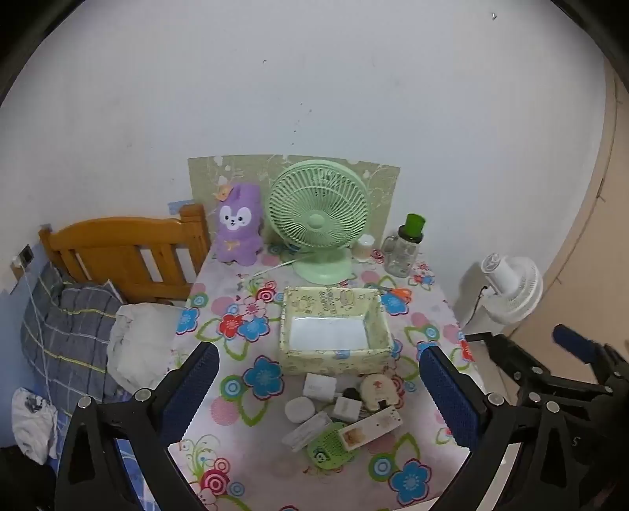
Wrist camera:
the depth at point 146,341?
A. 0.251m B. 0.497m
B.

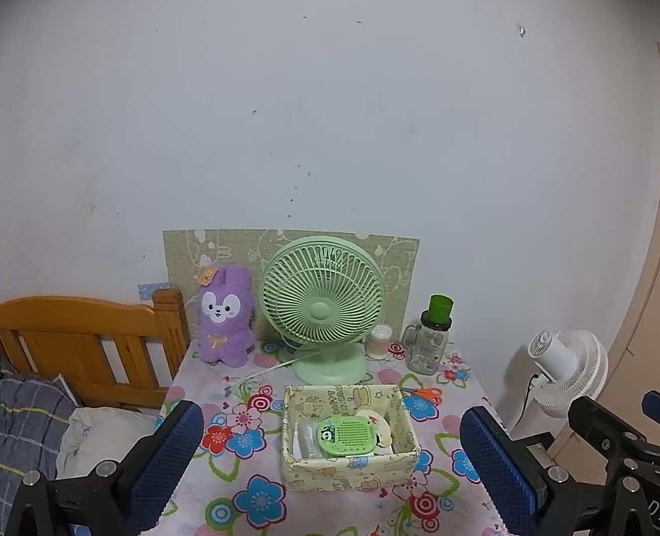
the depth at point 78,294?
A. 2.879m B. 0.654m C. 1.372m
B.

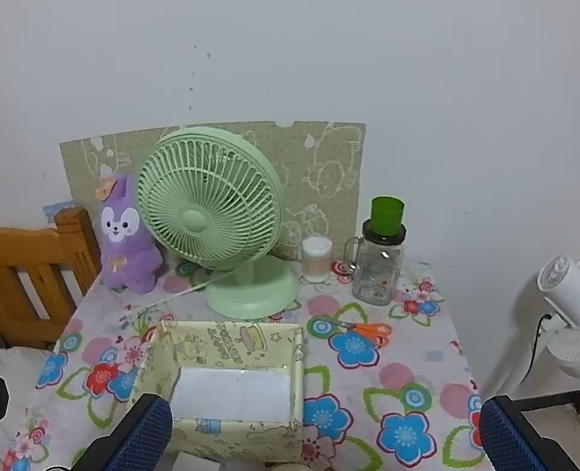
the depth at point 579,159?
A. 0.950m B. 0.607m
B.

